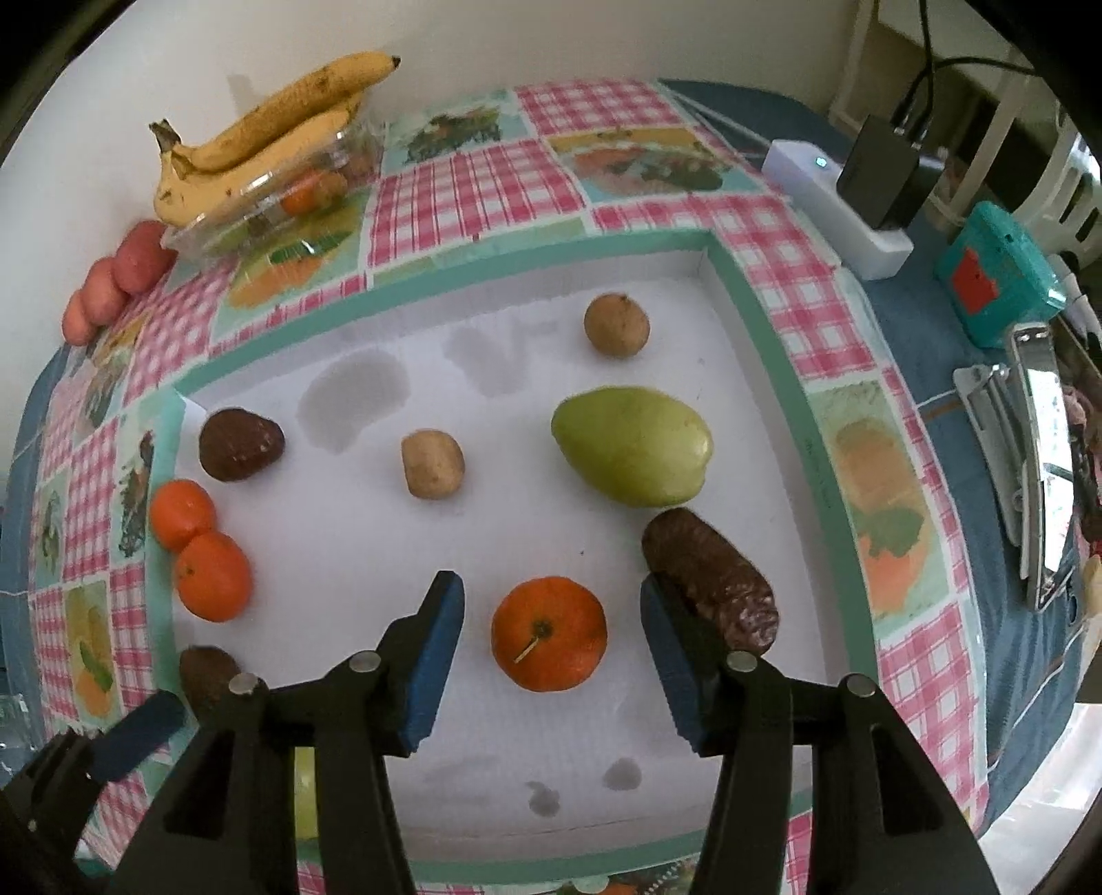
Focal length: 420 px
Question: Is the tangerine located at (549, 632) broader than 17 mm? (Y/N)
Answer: Y

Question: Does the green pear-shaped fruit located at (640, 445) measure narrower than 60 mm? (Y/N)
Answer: Y

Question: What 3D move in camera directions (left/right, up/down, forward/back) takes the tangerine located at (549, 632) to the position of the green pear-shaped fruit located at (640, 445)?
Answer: 26 mm right; 52 mm up; 8 mm forward

